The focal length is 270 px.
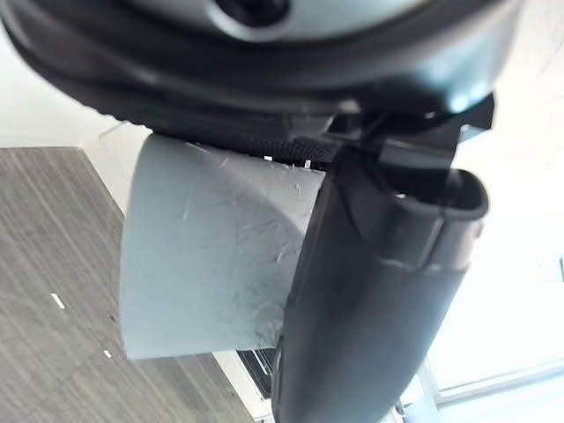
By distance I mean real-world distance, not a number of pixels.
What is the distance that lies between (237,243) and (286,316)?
0.027 m

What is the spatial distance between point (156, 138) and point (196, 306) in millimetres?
53

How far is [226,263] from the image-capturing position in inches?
3.24

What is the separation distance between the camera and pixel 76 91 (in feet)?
0.172

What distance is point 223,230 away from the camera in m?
0.082

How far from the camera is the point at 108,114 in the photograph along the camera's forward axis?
0.200 ft

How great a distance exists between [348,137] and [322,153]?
0.020 meters

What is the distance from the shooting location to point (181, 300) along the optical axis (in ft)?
0.268

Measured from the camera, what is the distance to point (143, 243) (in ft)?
0.261

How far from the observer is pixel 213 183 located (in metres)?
0.084

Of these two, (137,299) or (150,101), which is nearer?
(150,101)

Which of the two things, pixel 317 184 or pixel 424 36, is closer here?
pixel 424 36

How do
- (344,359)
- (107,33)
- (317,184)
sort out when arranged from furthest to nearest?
(317,184)
(344,359)
(107,33)

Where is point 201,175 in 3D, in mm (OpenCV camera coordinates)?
(-29, -14, 83)

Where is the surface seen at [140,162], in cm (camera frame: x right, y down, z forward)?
(-4.6, -1.8, 8.0)

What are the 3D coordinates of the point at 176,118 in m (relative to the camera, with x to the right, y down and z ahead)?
(-0.027, -0.024, 0.062)

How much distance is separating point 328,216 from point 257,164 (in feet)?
0.131

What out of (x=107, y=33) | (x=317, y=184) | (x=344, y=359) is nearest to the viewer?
(x=107, y=33)

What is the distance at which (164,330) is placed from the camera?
0.273 feet

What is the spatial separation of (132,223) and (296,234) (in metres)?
0.049

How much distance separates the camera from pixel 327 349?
2.56 inches

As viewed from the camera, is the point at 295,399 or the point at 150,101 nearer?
the point at 150,101

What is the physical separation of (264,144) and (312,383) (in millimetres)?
66
